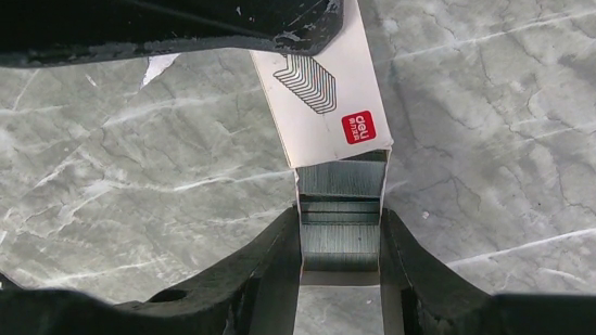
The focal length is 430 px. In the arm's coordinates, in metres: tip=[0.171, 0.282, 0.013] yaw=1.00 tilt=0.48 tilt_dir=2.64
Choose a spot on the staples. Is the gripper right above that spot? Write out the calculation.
Staples: pixel (339, 185)
Going straight down, the gripper lands at: (340, 219)
Gap right in the picture ≈ 0.001 m
Gap up in the picture ≈ 0.019 m
Picture right, in the arm's axes = (cos(yaw), sin(yaw)) = (cos(1.00), sin(1.00)) = (0.540, 0.841)
Picture up, in the arm's axes = (-sin(yaw), cos(yaw)) = (-0.841, 0.540)
Move = gap right × picture right + gap up × picture up = 0.001 × (0.540, 0.841) + 0.019 × (-0.841, 0.540) = (-0.015, 0.011) m
Target = tip + move = (0.171, 0.282) + (-0.015, 0.011) = (0.156, 0.293) m
Length of the move = √((-0.015)² + 0.011²) = 0.019 m
Lined up (within 0.02 m)? 0.019 < 0.02, so yes
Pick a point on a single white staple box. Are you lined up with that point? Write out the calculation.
Single white staple box: pixel (327, 98)
Going straight down, the gripper lands at: (340, 219)
Gap right in the picture ≈ -0.002 m
Gap up in the picture ≈ 0.047 m
Picture right, in the arm's axes = (cos(yaw), sin(yaw)) = (cos(1.00), sin(1.00)) = (0.540, 0.841)
Picture up, in the arm's axes = (-sin(yaw), cos(yaw)) = (-0.841, 0.540)
Move = gap right × picture right + gap up × picture up = -0.002 × (0.540, 0.841) + 0.047 × (-0.841, 0.540) = (-0.041, 0.024) m
Target = tip + move = (0.171, 0.282) + (-0.041, 0.024) = (0.130, 0.306) m
Length of the move = √((-0.041)² + 0.024²) = 0.048 m
Lined up (within 0.02 m)? 0.048 ≥ 0.02, so no
